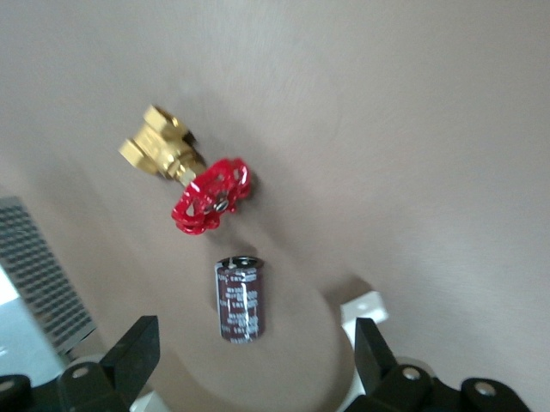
Jaw opening for the capacitor?
1: 0.5 inches
2: 1.1 inches
3: 4.8 inches
4: 2.3 inches
2
How far off is the red-handled brass valve at (193, 177) from the capacitor at (239, 298)?
1: 4.7 inches
2: 1.9 inches
3: 3.0 inches
4: 7.6 inches
3
What does the capacitor measure lengthwise?
1: 0.9 inches
2: 4.5 inches
3: 2.1 inches
3
From the camera, how far is the red-handled brass valve?
1: 7.2 inches
2: 3.7 inches
1
